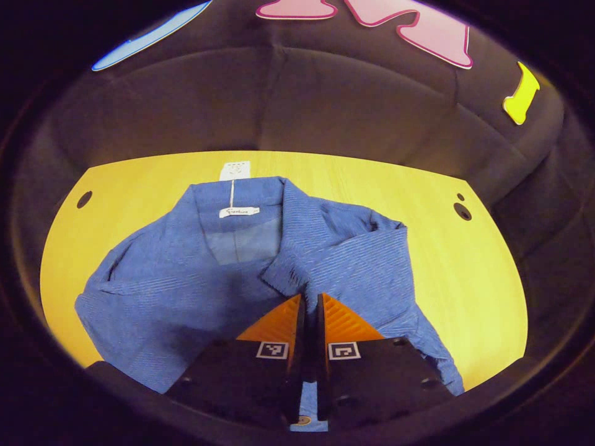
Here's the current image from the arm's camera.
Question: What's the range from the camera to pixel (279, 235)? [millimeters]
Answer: about 241 millimeters

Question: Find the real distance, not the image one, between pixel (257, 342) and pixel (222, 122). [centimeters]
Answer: about 36.7 centimeters

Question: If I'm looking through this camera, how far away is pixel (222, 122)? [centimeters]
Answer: about 29.7 centimeters

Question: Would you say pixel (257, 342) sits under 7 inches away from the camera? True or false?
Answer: true

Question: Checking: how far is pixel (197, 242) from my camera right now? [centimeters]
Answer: about 22.1 centimeters

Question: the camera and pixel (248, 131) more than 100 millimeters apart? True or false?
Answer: true

